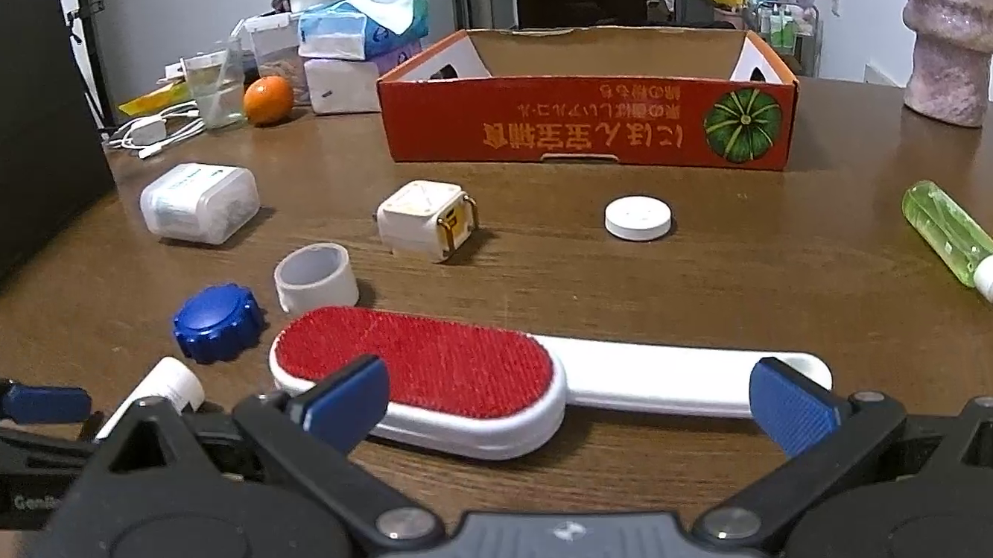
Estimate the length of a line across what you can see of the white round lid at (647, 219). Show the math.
Physical size ≈ 4.0 cm
Edge pixels: (606, 219), (672, 219)
Apparent size = 672 - 606 = 66 px
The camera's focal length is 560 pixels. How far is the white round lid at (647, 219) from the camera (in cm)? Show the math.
Distance from the camera = focal length × physical size / apparent size = 560 × 4.0 / 66 = 33.9 cm
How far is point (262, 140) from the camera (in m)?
0.539
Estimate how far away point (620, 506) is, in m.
0.177
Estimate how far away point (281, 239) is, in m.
0.348
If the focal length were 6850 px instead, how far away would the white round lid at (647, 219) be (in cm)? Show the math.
Distance from the camera = focal length × physical size / apparent size = 6850 × 4.0 / 66 = 415.2 cm
